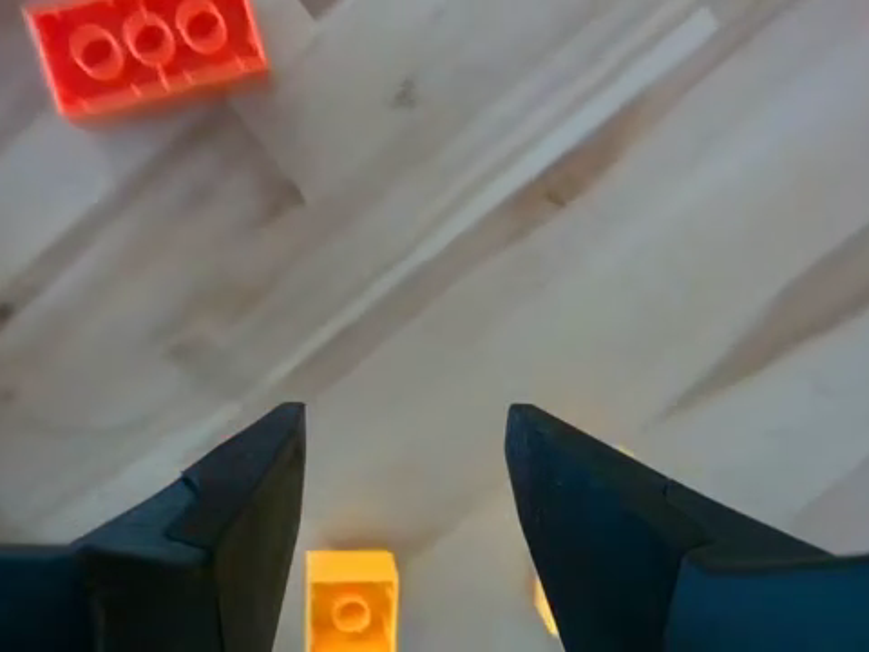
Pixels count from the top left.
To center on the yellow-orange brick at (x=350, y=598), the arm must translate left.
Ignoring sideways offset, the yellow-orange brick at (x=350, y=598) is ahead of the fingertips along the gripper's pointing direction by 0.07 m.
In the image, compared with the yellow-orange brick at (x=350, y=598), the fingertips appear higher.
